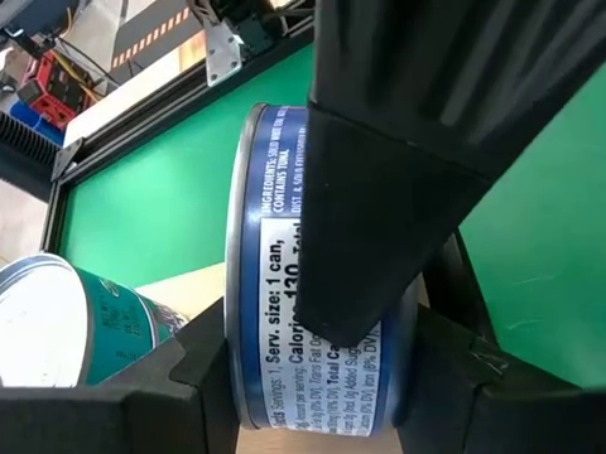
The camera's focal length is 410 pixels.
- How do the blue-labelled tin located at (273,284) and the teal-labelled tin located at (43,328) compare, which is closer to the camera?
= blue-labelled tin
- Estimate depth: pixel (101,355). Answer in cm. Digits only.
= 12.4
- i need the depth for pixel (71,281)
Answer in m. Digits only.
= 0.136
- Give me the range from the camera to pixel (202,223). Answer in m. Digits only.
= 0.419
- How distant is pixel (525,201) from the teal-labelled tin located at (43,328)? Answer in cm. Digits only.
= 28.8
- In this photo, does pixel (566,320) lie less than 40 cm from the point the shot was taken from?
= yes
